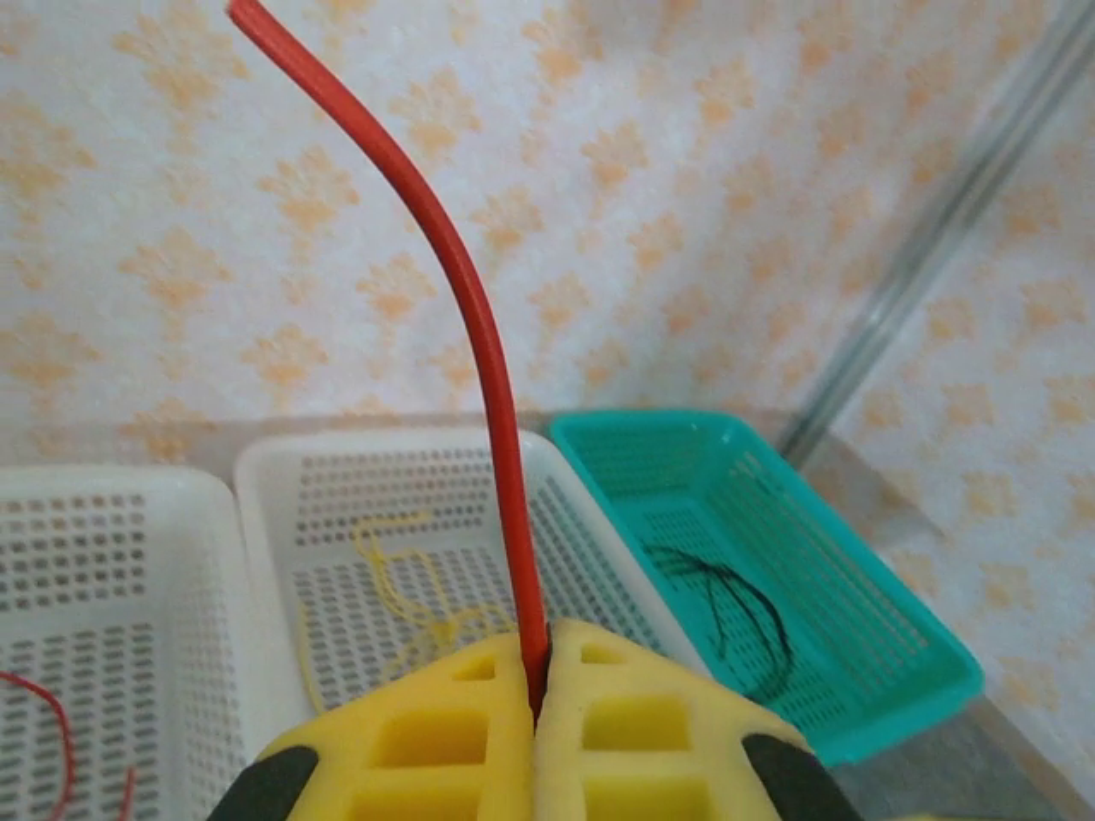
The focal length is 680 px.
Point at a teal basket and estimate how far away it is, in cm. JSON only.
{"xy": [861, 667], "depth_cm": 60.7}
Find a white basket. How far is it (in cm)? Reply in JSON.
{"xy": [305, 488], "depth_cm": 51.0}
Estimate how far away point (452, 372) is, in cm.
55.9
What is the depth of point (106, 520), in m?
0.423
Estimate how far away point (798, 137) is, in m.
0.564
